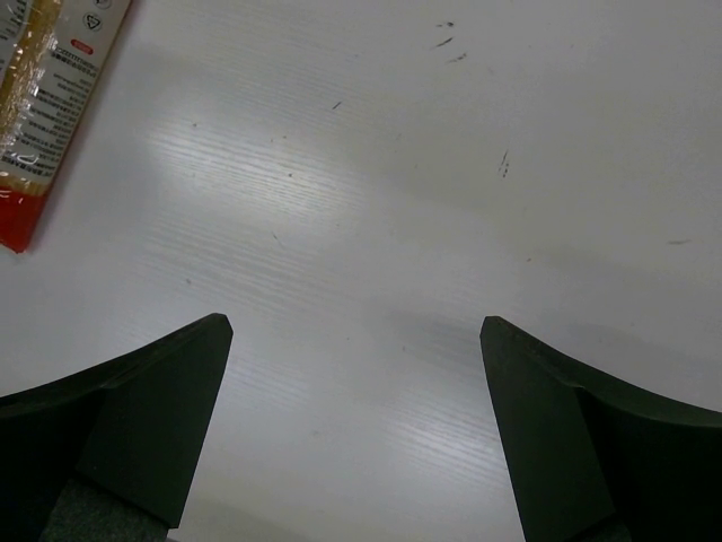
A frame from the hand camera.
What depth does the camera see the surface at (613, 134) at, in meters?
0.278 meters
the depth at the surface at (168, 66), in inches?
12.0 inches
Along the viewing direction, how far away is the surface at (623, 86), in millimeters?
275 millimeters
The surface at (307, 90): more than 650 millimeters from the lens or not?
No
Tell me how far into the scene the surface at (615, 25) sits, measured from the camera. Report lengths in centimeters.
27.3 centimeters
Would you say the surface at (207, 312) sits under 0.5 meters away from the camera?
Yes
